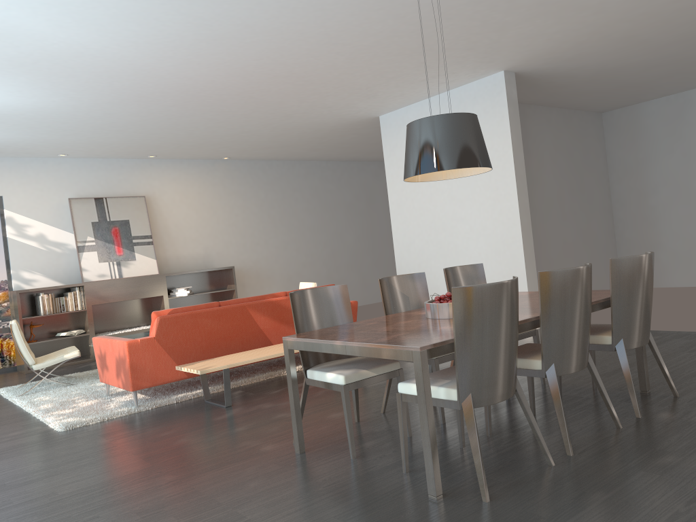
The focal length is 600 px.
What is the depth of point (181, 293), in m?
10.010
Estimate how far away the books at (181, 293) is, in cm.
1002.9
